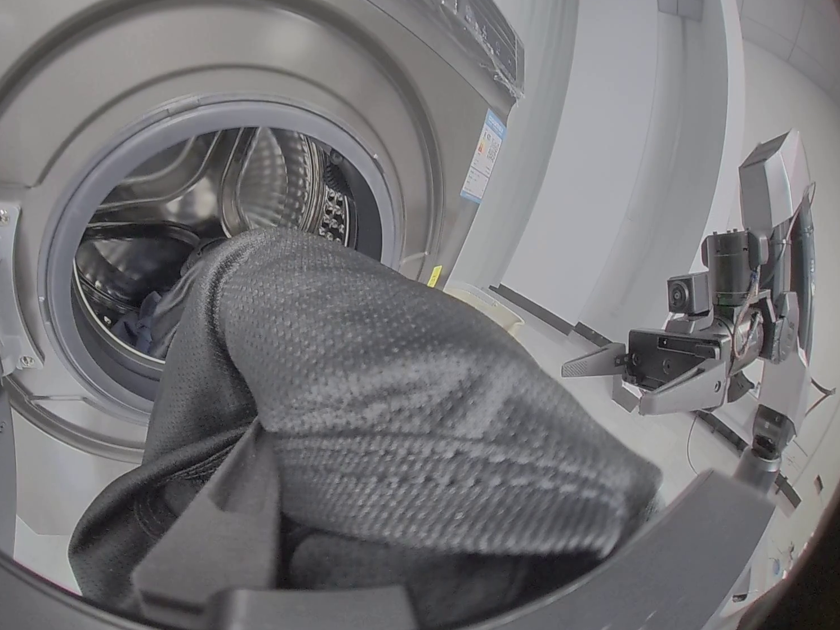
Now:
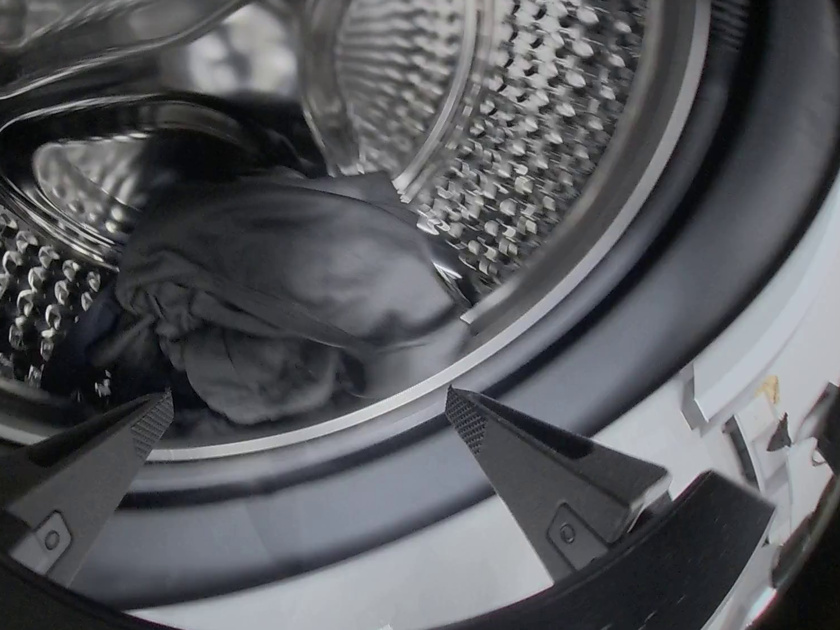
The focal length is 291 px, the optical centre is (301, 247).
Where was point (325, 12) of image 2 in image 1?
[229, 183]
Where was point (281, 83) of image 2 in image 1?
[209, 215]
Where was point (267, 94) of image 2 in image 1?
[202, 220]
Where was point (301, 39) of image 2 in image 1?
[216, 195]
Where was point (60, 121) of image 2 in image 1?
[98, 229]
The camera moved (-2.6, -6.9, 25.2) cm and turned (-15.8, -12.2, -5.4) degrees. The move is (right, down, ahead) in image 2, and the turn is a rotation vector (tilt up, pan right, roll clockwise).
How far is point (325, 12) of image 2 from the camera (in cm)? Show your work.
Match in image 1: (229, 183)
Lens distortion: too large to triangulate
Depth by eye: about 16.7 cm
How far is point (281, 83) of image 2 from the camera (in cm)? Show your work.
Match in image 1: (209, 215)
Lens distortion: too large to triangulate
Depth by eye: about 19.5 cm
